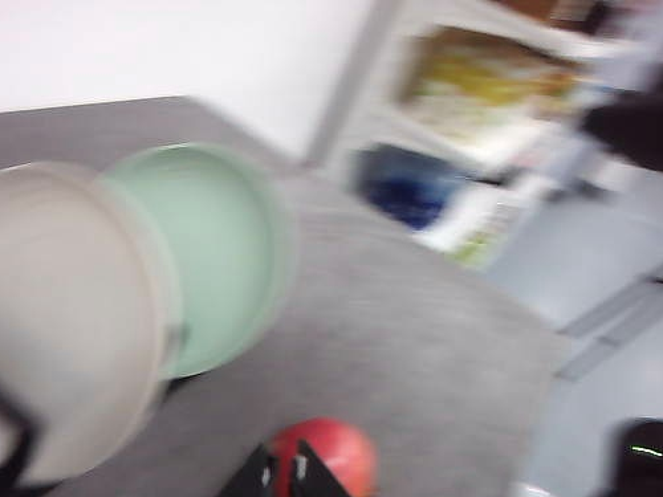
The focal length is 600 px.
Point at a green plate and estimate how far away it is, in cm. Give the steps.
Pixel: (220, 219)
Edges: (178, 145), (248, 347)
Size in the image = √((248 − 178)² + (347 − 145)²) = 214 px
True size ≈ 18.7 cm
Depth = focal length × true size ÷ size in the image = 600 × 18.7 ÷ 214 = 52.4 cm
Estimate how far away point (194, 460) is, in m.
0.489
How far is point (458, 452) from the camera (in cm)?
61.2
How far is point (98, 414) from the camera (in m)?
0.396
